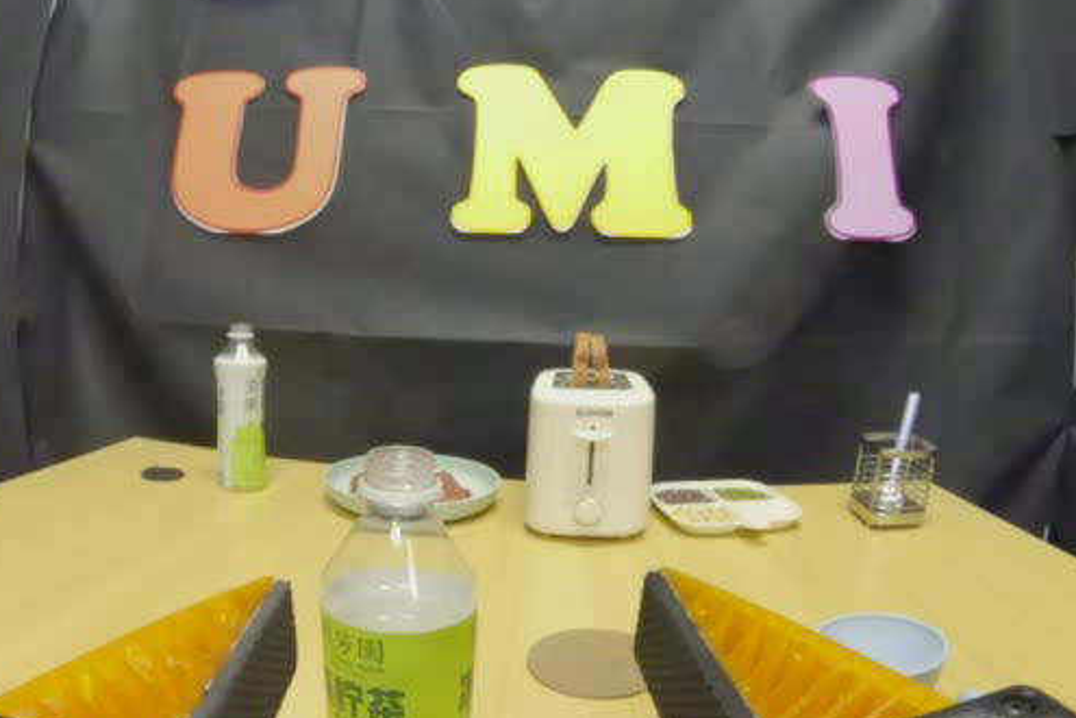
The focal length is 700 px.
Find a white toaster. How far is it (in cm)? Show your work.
Pixel: (594, 423)
Edges: (526, 451), (650, 455)
Size in pixels = √((650 − 526)² + (455 − 451)²) = 124 px
Physical size ≈ 12.1 cm
Depth = focal length × physical size / size in pixels = 700 × 12.1 / 124 = 68.3 cm
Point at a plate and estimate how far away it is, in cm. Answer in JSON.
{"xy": [468, 473], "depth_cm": 82.5}
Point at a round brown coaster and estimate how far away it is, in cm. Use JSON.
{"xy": [585, 662], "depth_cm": 39.7}
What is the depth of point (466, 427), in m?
0.96
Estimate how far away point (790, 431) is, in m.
0.95
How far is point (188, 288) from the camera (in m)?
0.96
